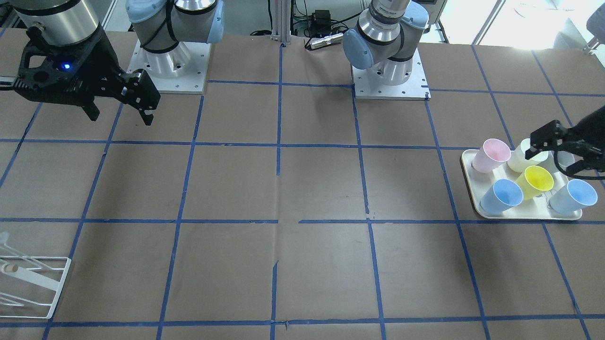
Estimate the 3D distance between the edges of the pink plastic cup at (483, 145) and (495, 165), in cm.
6.4
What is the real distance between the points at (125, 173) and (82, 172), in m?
0.11
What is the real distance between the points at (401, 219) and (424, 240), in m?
0.07
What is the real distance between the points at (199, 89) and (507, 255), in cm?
99.5
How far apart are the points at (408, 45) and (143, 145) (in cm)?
82.1
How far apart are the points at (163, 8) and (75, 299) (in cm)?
76.2
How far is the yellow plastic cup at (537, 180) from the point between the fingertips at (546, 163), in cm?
26.0
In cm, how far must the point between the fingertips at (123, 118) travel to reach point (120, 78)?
10.6
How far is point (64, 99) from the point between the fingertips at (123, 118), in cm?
16.9
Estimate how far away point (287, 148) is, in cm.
96.1
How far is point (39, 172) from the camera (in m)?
0.89
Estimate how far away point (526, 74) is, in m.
1.17
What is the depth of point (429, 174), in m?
0.94
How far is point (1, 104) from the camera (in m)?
0.99
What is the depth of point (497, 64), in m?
1.19
